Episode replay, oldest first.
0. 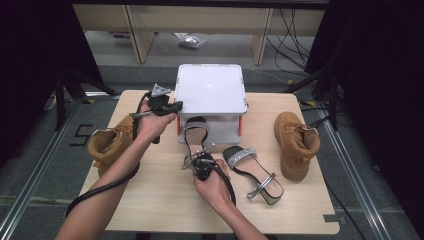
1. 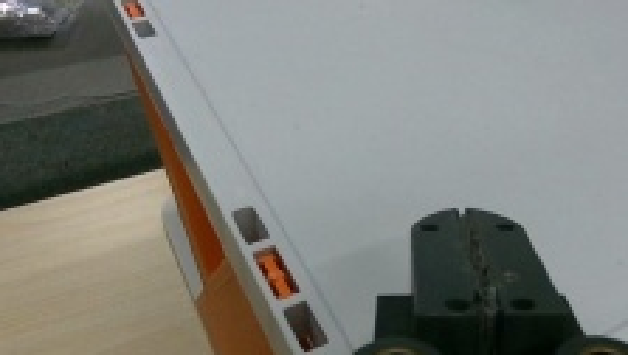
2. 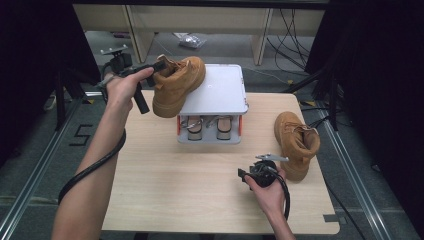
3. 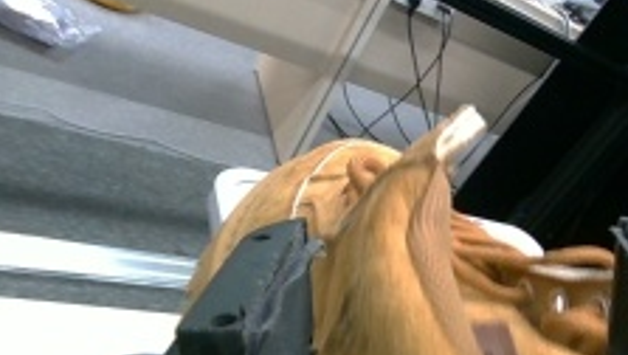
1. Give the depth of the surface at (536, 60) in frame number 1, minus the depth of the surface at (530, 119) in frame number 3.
-1.195 m
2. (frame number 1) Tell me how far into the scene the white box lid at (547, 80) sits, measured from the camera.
around 0.160 m
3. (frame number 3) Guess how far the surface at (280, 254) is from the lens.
around 0.089 m
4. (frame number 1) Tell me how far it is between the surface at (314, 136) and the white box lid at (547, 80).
around 0.067 m
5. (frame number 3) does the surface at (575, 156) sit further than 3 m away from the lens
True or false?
false
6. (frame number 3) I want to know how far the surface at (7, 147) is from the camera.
around 1.421 m
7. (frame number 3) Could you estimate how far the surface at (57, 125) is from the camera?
around 1.552 m
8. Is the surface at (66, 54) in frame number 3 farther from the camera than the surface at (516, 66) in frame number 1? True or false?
true
